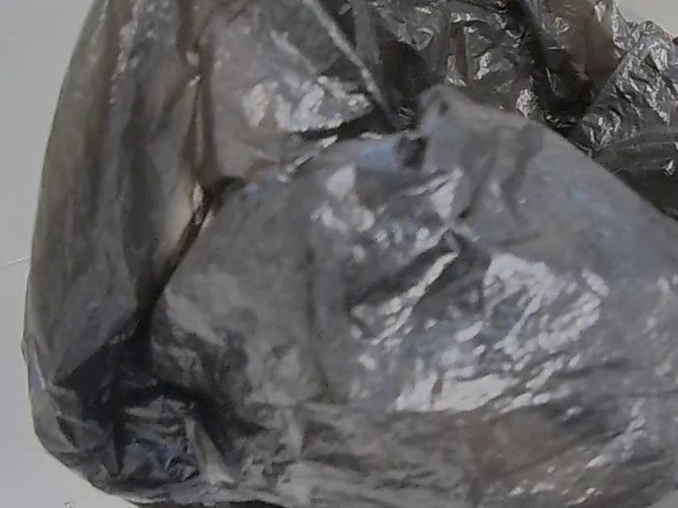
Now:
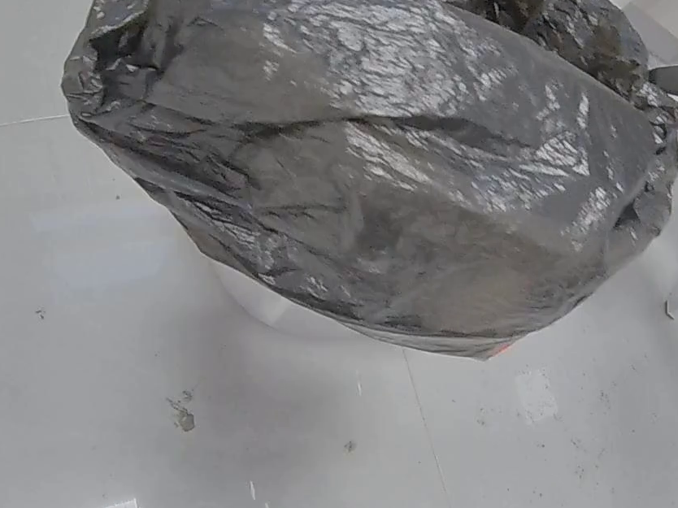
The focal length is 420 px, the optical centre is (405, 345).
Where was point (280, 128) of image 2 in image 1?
moved
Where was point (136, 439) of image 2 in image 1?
out of view
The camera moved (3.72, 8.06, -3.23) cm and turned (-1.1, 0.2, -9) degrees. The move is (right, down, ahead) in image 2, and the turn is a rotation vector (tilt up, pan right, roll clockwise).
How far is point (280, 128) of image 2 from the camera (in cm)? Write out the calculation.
In image 1: it moved, so can't triangulate
Depth by eye ≈ 9.3 cm
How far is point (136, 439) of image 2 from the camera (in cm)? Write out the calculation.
In image 1: out of view, so can't triangulate
Depth by eye ≈ 25.2 cm
